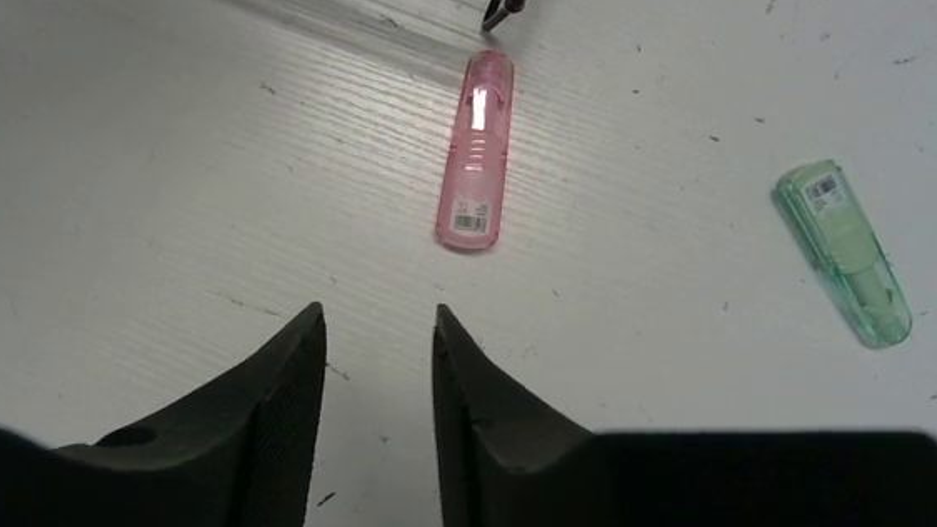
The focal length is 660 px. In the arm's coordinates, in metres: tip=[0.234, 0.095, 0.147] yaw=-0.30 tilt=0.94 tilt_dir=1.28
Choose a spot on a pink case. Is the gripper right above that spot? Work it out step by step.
Pink case: pixel (474, 184)
Spot straight below the gripper: (394, 299)
Offset right in the image ≈ 0.033 m
Offset up in the image ≈ 0.048 m
Image right, in the arm's axes = (cos(yaw), sin(yaw)) = (cos(-0.30), sin(-0.30)) = (0.955, -0.296)
Image up, in the arm's axes = (-sin(yaw), cos(yaw)) = (0.296, 0.955)
Move = offset right · image right + offset up · image up = 0.033 · (0.955, -0.296) + 0.048 · (0.296, 0.955) = (0.046, 0.036) m
Goal = tip + move = (0.234, 0.095) + (0.046, 0.036) = (0.280, 0.131) m
Length of the move = √(0.046² + 0.036²) = 0.058 m
Lined up (within 0.02 m)? 0.058 ≥ 0.02, so no
